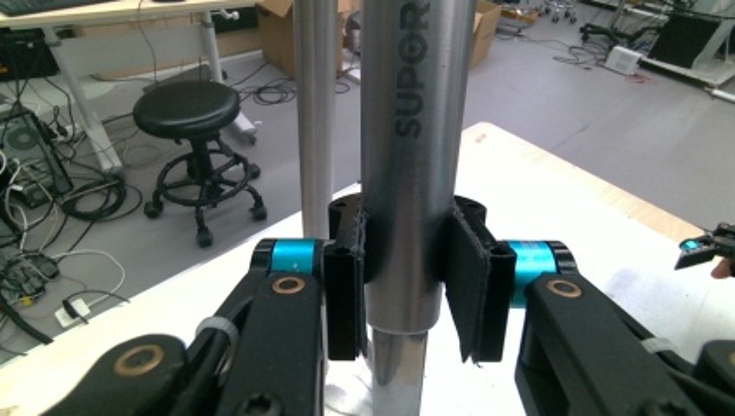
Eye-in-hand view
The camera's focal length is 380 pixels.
pixel (x=598, y=25) depth: 13.1 ft.
nearer item, the ladle handle at (x=411, y=156) vs pixel (x=278, y=155): The ladle handle at (x=411, y=156).
closest between pixel (x=96, y=189) and pixel (x=557, y=165): Pixel (x=557, y=165).
distance from camera to pixel (x=664, y=149): 7.3 ft.
the ladle handle at (x=411, y=156) → pixel (x=678, y=198) length: 7.8 ft.
